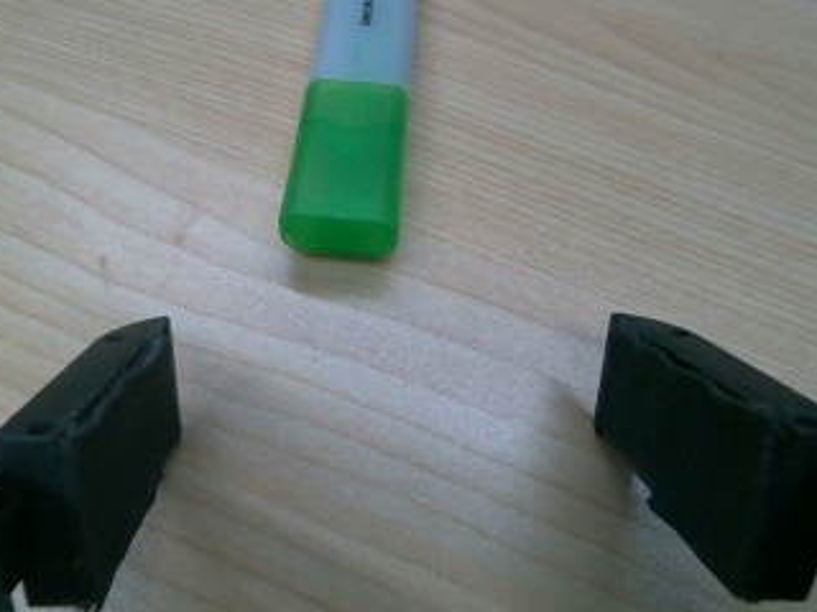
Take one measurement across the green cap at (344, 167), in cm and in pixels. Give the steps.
Actual size ≈ 2.3 cm
Edge pixels: (293, 164), (402, 172)
Size in pixels = √((402 - 293)² + (172 - 164)²) = 109 px
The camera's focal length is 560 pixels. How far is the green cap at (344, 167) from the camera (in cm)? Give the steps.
Depth = focal length · actual size / size in pixels = 560 · 2.3 / 109 = 11.8 cm
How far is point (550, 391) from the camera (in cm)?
10.8
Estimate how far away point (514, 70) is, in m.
0.152
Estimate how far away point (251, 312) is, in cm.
11.6
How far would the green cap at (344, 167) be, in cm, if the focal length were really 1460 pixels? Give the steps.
Depth = focal length · actual size / size in pixels = 1460 · 2.3 / 109 = 30.8 cm
